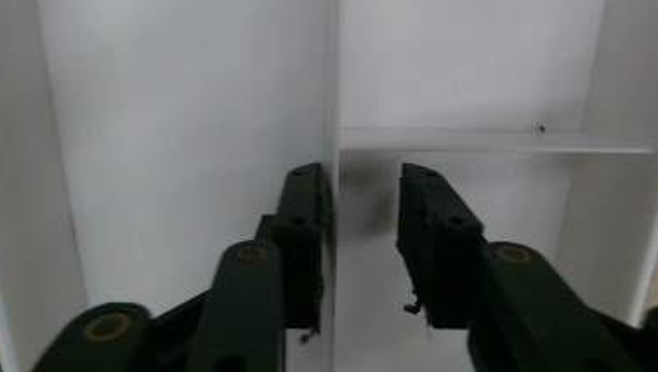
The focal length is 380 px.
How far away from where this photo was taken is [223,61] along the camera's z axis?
0.320ft

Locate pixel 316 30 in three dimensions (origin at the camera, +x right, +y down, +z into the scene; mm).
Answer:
(-3, -40, 97)

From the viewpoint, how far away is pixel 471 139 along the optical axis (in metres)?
0.10

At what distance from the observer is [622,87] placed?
95 millimetres

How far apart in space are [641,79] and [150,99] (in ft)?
0.41

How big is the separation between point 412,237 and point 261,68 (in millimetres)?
58

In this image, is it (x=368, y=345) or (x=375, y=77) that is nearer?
(x=375, y=77)

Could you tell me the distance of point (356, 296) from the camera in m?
0.12

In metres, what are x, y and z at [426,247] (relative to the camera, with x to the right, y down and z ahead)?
(0.019, 0.012, 0.074)

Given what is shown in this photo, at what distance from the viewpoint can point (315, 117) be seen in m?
0.10

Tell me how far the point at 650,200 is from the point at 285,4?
101 mm

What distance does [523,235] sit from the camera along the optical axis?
0.384 ft

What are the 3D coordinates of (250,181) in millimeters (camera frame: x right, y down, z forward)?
(-22, -1, 107)

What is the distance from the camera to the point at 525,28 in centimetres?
9.9

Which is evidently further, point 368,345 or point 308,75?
point 368,345

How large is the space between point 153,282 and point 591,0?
0.482ft

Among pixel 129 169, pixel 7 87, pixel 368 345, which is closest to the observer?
pixel 7 87

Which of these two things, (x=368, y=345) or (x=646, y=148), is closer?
(x=646, y=148)

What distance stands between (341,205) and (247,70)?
46 mm

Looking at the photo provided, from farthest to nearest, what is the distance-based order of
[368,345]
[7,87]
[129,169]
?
[368,345], [129,169], [7,87]

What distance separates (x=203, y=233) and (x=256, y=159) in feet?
0.09

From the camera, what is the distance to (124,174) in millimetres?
105

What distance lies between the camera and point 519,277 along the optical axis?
6.1 cm
